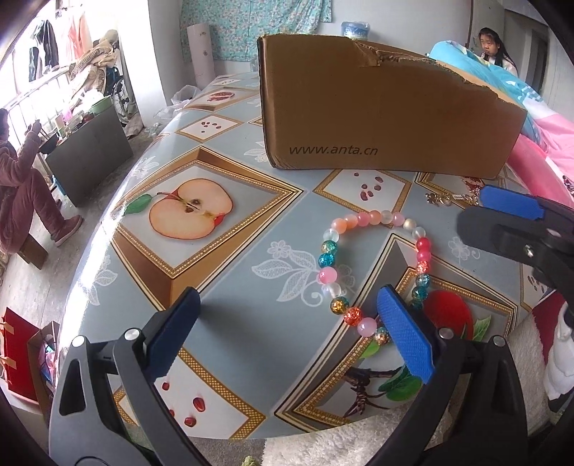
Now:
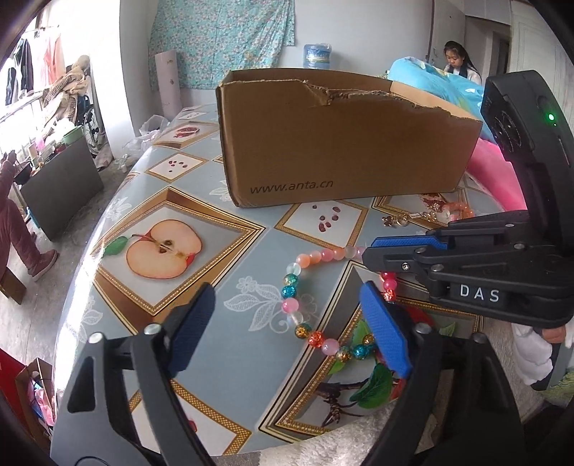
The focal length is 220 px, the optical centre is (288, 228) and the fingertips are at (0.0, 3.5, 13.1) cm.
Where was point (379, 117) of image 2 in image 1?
[429, 86]
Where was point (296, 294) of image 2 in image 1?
[334, 263]
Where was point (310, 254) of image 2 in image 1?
[346, 218]
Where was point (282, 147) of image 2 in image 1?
[326, 106]
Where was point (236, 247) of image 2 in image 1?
[270, 209]
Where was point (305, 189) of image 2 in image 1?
[348, 154]
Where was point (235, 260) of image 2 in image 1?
[268, 222]
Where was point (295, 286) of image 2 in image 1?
[334, 254]
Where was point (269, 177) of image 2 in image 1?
[311, 138]
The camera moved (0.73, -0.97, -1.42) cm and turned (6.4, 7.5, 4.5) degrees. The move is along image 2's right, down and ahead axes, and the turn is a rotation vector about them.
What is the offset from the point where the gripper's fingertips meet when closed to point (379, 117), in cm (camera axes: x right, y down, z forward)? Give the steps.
Same point in image 1: (429, 86)
Lens distortion: too large to triangulate
Estimated depth ≈ 16.0 cm
Right of the camera ≈ 7.8 cm
Down from the camera ≈ -9.5 cm
Offset = (right, down, depth) − fingertips = (7.8, -9.5, 16.0) − (0.0, 3.5, 13.1) = (7.8, -13.0, 2.9) cm
Between the fingers? no
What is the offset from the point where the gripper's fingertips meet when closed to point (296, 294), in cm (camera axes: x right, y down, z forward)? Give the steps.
Same point in image 1: (334, 263)
Lens distortion: small
Without the rotation = (334, 263) rotated by (-6.4, -7.5, -4.5) degrees = (309, 285)
Parallax in x = 309 − 296 = 13 px
Pixels from centre = 309 − 288 = 21 px
Depth = (focal length × move right − pixels from centre × move ahead) ÷ parallax = (220 × 0.73 − 21 × (-1.42)) ÷ 13 = (160.6 − (-29.82)) ÷ 13 = 190.42 ÷ 13 = 14.6 cm
Right of the camera ≈ 0.5 cm
Down from the camera ≈ 4.6 cm
Offset = (right, down, depth) − fingertips = (0.5, 4.6, 14.6) − (0.0, 3.5, 13.1) = (0.5, 1.1, 1.5) cm
Between the fingers? maybe
